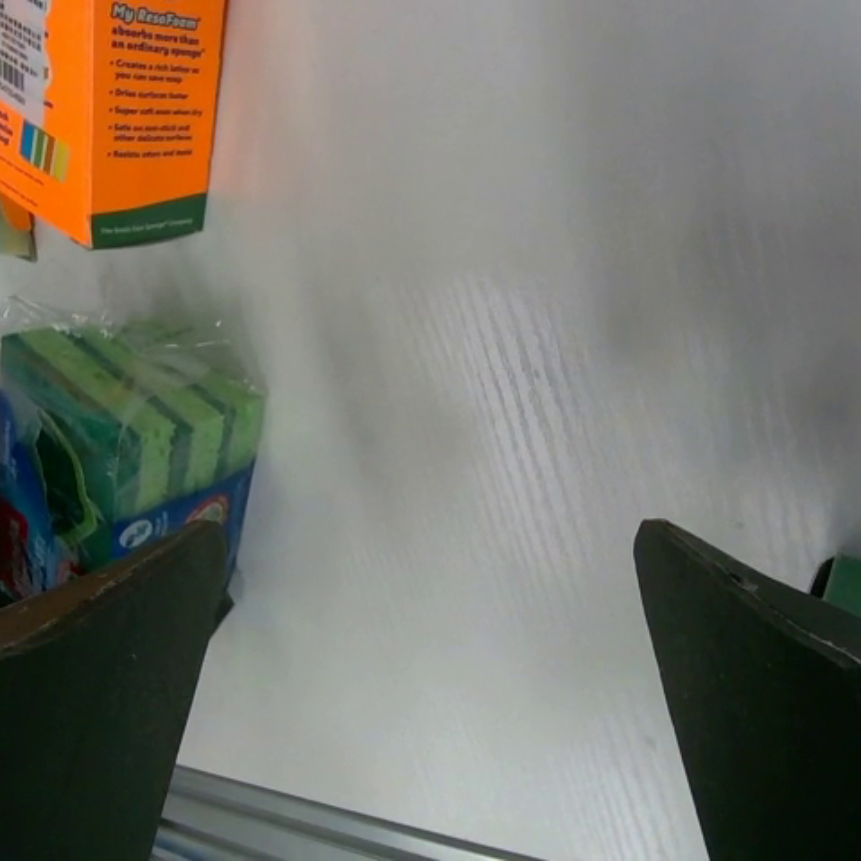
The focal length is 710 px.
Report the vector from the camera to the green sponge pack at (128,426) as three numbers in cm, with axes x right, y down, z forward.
(-10.0, -0.3, 22.0)
